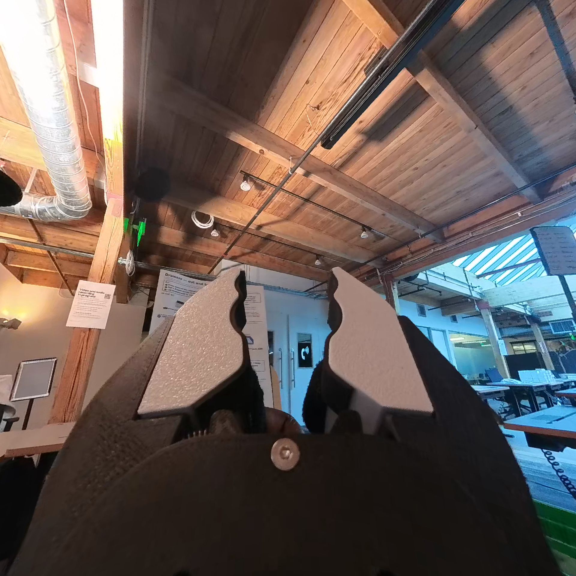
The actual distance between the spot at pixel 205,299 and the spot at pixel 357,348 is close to 6 centimetres.
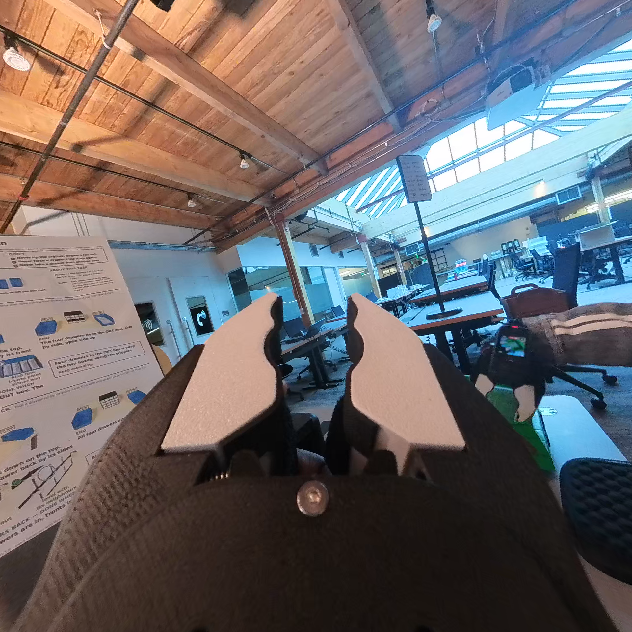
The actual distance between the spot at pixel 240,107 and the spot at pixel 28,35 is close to 156 centimetres.
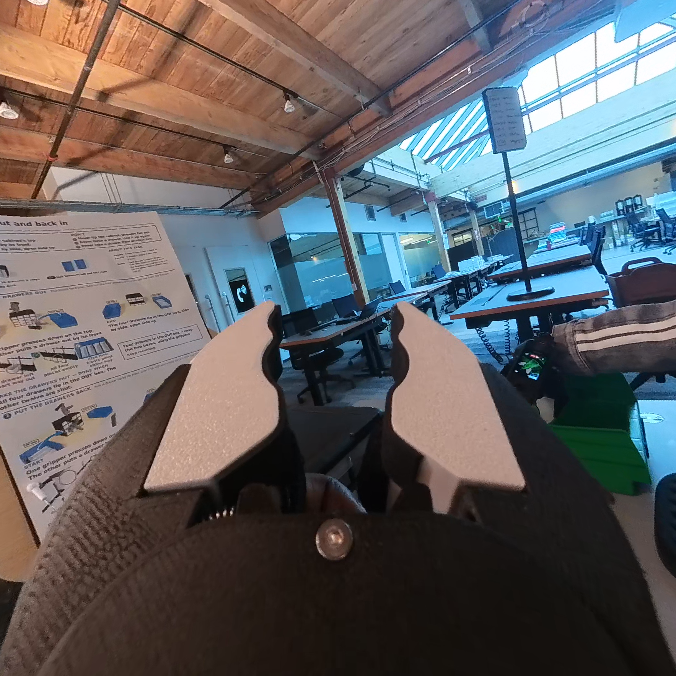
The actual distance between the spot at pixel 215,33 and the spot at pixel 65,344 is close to 344 centimetres.
